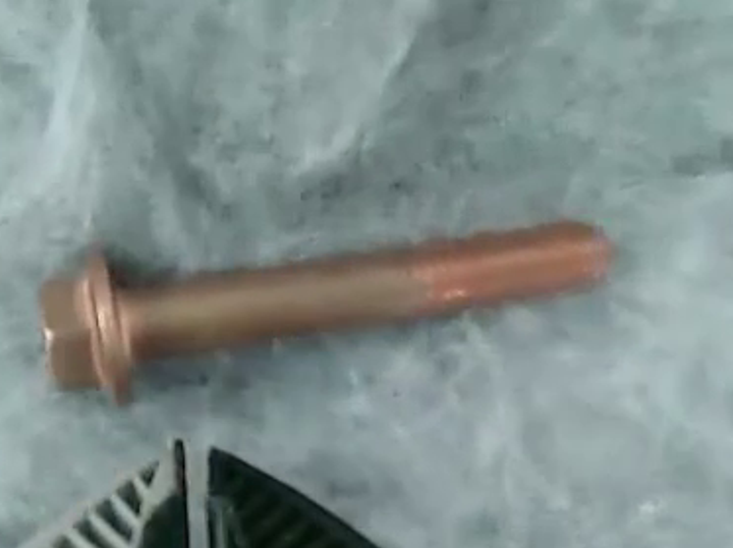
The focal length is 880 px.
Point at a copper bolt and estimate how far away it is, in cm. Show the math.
Position in the image: (327, 301)
Opposite edges: (41, 330), (547, 296)
Apparent span = √((547 - 41)² + (330 - 296)²) = 507 px
True span ≈ 7.1 cm
Distance = focal length · true span / apparent span = 880 · 7.1 / 507 = 12.3 cm
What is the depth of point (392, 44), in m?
0.117
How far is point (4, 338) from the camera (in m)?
0.124
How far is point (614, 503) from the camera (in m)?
0.139
